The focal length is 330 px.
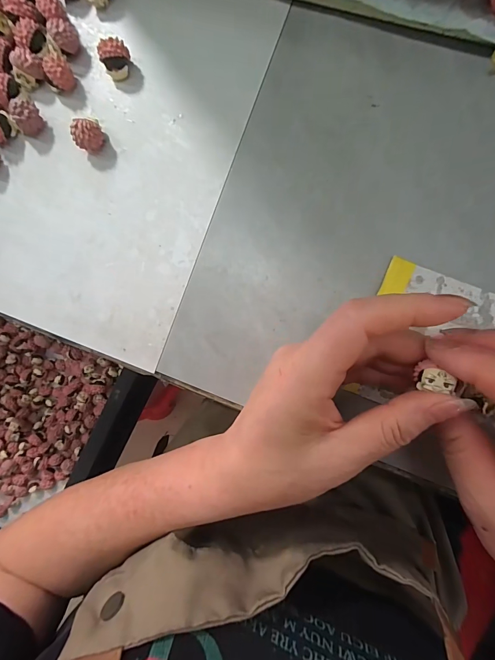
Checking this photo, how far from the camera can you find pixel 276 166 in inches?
8.77

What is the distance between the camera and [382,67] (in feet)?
0.72

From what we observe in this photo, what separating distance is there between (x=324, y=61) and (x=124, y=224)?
17.4cm

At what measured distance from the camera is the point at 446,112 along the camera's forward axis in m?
0.21

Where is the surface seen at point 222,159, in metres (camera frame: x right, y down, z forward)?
(-0.017, -0.117, 0.228)

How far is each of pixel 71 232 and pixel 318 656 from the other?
0.29 m

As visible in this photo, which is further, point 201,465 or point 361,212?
point 361,212

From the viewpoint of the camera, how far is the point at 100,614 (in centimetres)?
16.8

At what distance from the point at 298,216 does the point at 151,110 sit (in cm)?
13.1

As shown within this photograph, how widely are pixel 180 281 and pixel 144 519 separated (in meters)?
0.15

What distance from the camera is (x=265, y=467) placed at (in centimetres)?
16.0

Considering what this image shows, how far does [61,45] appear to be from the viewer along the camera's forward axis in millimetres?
231

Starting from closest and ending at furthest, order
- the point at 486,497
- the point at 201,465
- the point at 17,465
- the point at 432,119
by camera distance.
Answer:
the point at 486,497 < the point at 201,465 < the point at 432,119 < the point at 17,465

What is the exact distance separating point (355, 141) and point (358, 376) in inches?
6.00

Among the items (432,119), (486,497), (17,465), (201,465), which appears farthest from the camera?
(17,465)

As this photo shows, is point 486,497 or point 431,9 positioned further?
point 431,9

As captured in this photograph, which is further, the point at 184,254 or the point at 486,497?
the point at 184,254

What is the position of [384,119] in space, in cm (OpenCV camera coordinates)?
(8.9, -13.6, 21.5)

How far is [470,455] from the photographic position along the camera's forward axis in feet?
0.50

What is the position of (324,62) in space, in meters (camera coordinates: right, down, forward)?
(0.051, -0.178, 0.221)

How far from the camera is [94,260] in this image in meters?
0.24

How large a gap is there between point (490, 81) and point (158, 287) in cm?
25.2

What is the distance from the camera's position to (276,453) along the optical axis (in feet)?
0.51
